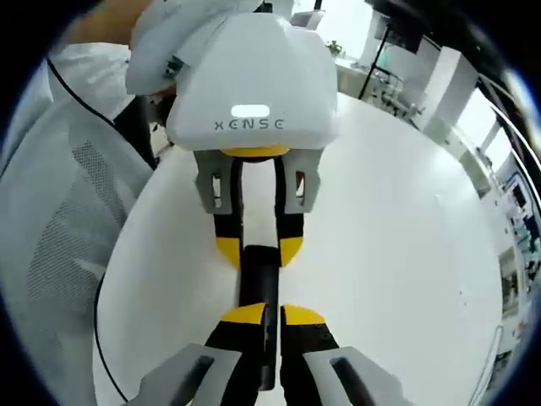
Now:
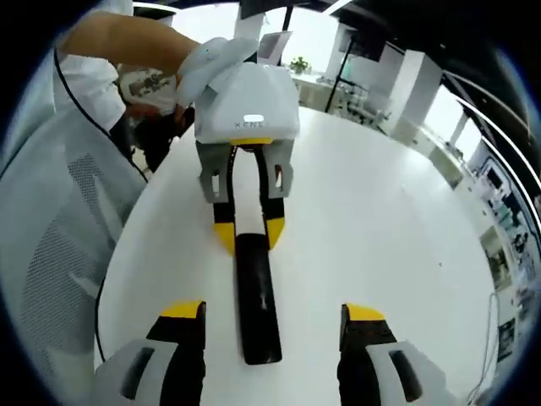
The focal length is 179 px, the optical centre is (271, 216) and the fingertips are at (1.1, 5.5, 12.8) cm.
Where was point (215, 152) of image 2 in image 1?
[211, 153]
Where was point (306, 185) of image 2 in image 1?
[333, 188]
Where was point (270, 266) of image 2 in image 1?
[279, 284]
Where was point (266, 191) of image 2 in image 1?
[282, 203]
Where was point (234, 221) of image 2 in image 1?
[241, 232]
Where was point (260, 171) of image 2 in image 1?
[277, 176]
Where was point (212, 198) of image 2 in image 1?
[212, 207]
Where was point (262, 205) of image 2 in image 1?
[276, 218]
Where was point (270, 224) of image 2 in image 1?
[284, 243]
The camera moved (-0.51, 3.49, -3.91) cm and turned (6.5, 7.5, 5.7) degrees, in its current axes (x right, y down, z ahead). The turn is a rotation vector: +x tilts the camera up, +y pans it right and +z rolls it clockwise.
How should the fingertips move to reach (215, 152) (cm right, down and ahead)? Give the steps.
Match in image 1: (211, 153)
Lens distortion: too large to triangulate
Depth ≈ 14.8 cm
Right of the camera ≈ -5.0 cm
Down from the camera ≈ -5.7 cm
Offset = (right, down, depth) − fingertips = (-5.0, -5.7, 14.8) − (1.1, 5.5, 12.8) = (-6.1, -11.2, 2.0) cm
If I closed now, would that point be between the fingertips? no
